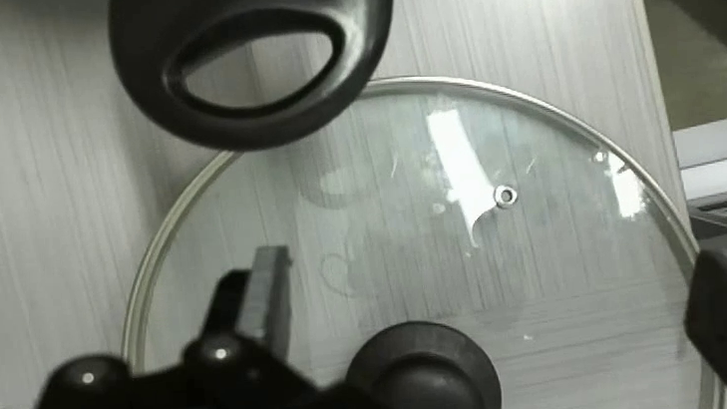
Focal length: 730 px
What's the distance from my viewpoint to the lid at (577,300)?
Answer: Somewhere near 12.1 inches.
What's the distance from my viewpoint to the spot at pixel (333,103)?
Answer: Somewhere near 8.0 inches.
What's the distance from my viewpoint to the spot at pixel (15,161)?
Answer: Somewhere near 12.5 inches.
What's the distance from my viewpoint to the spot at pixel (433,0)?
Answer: Somewhere near 11.8 inches.
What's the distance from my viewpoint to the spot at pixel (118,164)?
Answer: Somewhere near 12.4 inches.
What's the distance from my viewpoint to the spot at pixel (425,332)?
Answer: Somewhere near 10.9 inches.
